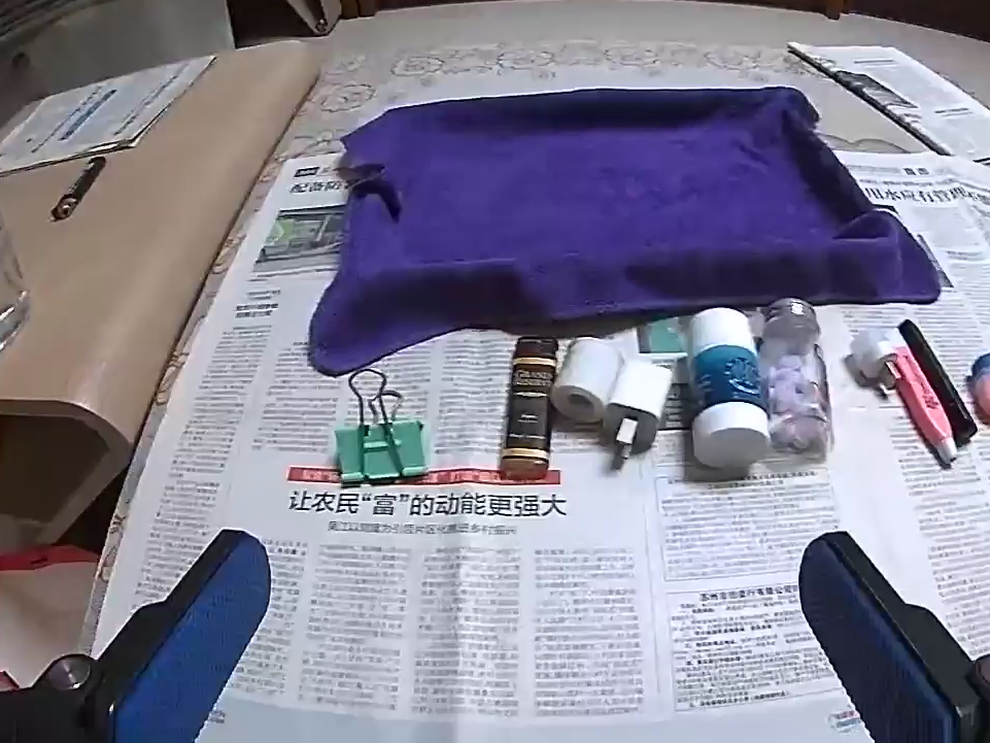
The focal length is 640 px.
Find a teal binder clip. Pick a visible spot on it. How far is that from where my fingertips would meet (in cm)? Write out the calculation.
Where the fingertips would meet: pixel (535, 522), depth ≈ 13.1 cm
Teal binder clip: pixel (377, 450), depth ≈ 29.2 cm
Forward = object depth − fingertip depth = 29.2 − 13.1 = 16.1 cm
Right of the fingertips ≈ -7.5 cm
Down from the fingertips ≈ 1.0 cm
Distance = √(forward² + right² + down²) = √(16.1² + (-7.5)² + 1.0²) = 17.8 cm
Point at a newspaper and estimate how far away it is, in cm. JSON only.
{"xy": [554, 724], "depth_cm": 21.8}
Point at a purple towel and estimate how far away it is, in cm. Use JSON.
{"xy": [572, 204], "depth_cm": 42.8}
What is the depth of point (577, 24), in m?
1.804
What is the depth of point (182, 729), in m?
0.070
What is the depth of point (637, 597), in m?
0.253
